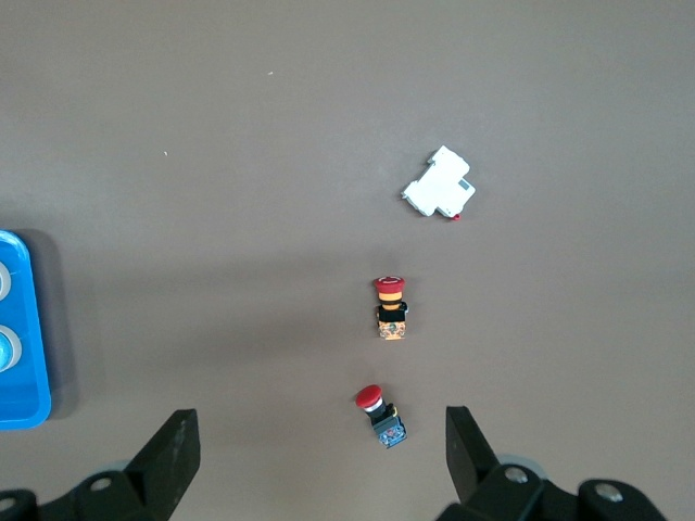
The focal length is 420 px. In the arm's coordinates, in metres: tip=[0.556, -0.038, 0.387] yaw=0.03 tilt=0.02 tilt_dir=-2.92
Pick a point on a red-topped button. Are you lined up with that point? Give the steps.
Red-topped button: pixel (367, 398)
Spot straight below the gripper: (346, 271)
Gap right in the image ≈ 0.027 m
Gap up in the image ≈ -0.165 m
Image right, in the arm's axes = (cos(yaw), sin(yaw)) = (cos(0.03), sin(0.03)) = (1.000, 0.030)
Image up, in the arm's axes = (-sin(yaw), cos(yaw)) = (-0.030, 1.000)
Move = gap right × image right + gap up × image up = 0.027 × (1.000, 0.030) + (-0.165) × (-0.030, 1.000) = (0.032, -0.164) m
Target = tip + move = (0.556, -0.038) + (0.032, -0.164) = (0.588, -0.202) m
Distance to move = √(0.032² + (-0.164)²) = 0.167 m
Lined up (within 0.02 m)? 0.167 ≥ 0.02, so no
